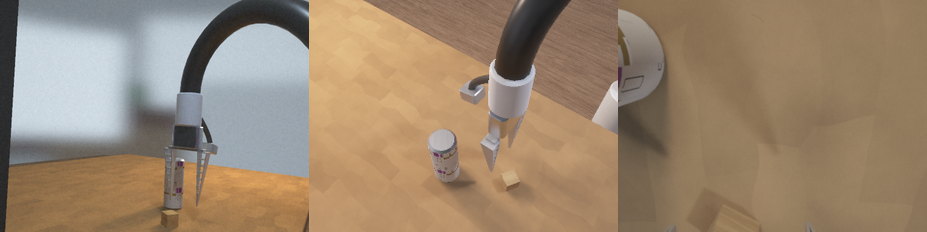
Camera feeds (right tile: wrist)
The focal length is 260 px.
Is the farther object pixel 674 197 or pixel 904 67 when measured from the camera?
pixel 674 197

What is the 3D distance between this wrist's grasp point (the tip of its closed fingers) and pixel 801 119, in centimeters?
7.2

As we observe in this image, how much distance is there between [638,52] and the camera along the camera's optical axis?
0.124m

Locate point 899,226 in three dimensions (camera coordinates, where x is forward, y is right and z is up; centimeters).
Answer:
(17.7, 8.8, -7.6)

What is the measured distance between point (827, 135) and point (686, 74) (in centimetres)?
9.6

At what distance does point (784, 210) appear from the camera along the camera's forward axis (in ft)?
0.581

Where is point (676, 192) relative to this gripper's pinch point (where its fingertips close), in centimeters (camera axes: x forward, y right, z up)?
(4.8, -5.0, 0.4)

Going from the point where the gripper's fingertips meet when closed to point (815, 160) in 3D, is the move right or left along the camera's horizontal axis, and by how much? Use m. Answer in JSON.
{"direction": "right", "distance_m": 0.044}

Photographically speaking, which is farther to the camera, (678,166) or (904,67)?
(678,166)

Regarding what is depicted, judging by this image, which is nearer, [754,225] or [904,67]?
[904,67]

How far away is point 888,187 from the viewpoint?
6.69 inches

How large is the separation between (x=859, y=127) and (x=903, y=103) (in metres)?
0.029

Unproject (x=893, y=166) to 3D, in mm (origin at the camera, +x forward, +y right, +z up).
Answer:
(166, 79, -32)

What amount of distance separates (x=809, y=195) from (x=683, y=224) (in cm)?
9.2

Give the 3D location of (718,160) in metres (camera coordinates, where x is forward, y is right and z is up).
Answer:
(0.170, -0.036, -0.030)

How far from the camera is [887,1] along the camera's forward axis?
143mm

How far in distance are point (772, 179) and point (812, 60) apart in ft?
0.267

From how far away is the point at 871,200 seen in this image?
0.173 metres

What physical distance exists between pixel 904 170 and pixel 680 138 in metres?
0.147

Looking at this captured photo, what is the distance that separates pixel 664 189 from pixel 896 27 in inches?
7.05

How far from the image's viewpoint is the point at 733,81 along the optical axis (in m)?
0.157

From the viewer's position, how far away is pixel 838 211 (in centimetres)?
17.6

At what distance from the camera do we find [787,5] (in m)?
0.145

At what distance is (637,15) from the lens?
5.90 inches
